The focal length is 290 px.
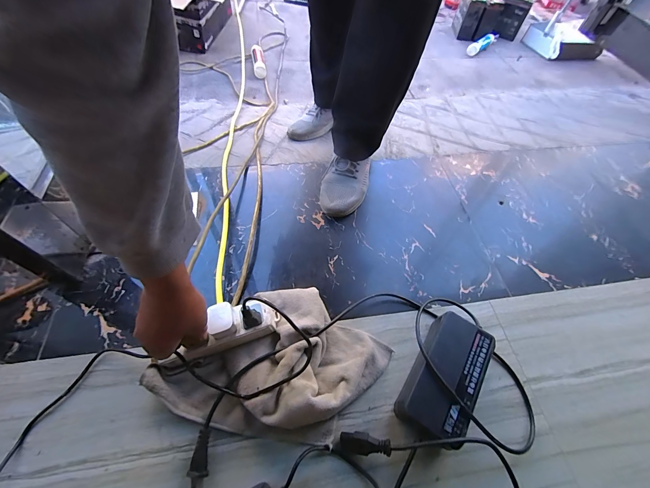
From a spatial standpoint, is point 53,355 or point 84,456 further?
point 53,355

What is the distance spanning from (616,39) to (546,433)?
1844 millimetres

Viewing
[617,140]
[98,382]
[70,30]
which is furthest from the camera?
[617,140]

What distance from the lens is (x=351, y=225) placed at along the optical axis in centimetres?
59.3

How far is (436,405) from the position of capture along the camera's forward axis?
1.233 ft

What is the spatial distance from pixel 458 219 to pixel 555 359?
302 millimetres

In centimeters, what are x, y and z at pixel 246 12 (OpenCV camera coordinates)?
(-43.5, -127.9, 157.7)

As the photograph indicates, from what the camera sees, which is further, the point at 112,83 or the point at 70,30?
the point at 112,83

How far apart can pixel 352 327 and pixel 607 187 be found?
0.731m

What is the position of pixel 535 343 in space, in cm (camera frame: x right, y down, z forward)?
(35.6, 16.7, 48.3)

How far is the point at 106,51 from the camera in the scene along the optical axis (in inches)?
6.89

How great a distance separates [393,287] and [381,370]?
148 millimetres

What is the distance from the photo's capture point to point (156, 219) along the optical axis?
244 mm

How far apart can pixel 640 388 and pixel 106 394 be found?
2.652 ft

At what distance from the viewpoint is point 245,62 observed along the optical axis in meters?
1.159

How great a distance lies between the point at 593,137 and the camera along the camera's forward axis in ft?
2.660

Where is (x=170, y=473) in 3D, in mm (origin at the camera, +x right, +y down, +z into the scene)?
(-197, 293, 364)

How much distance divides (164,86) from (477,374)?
19.07 inches

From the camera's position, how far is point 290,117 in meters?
0.941

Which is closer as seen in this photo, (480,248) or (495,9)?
(480,248)

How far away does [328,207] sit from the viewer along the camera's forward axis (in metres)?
0.583

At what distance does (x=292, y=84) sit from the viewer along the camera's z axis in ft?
3.809

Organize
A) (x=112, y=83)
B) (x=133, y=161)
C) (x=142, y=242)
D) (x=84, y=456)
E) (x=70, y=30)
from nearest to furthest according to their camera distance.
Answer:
1. (x=70, y=30)
2. (x=112, y=83)
3. (x=133, y=161)
4. (x=142, y=242)
5. (x=84, y=456)
